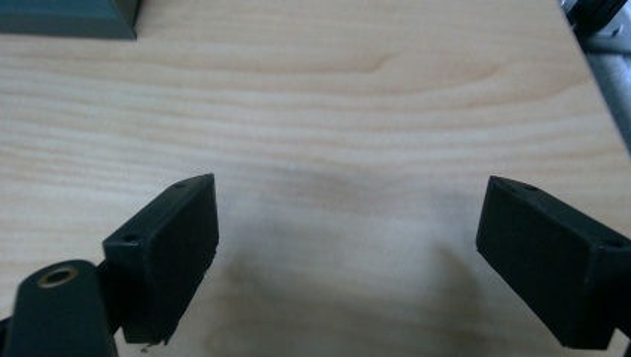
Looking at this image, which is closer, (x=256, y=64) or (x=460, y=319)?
(x=460, y=319)

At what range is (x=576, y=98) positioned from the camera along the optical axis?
15.1cm

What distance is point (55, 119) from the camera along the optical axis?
0.139 m

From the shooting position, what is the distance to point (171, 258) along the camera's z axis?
7.0 centimetres

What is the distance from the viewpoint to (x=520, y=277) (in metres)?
0.080

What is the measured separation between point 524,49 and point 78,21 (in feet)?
0.732

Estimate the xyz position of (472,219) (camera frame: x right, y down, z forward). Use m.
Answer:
(0.060, 0.016, 0.122)

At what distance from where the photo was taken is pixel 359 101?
14.8 cm

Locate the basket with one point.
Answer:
(72, 18)

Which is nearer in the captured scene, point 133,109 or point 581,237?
point 581,237

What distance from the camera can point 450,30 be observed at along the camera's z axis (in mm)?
173

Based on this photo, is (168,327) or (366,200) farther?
(366,200)

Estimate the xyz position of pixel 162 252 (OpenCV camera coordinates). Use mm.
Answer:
(-31, 15, 66)

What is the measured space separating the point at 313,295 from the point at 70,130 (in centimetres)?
12.2

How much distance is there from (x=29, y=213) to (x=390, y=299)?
0.439 ft

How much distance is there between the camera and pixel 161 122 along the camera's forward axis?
0.456ft

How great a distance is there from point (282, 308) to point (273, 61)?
11.4cm

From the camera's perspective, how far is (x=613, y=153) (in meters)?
0.137
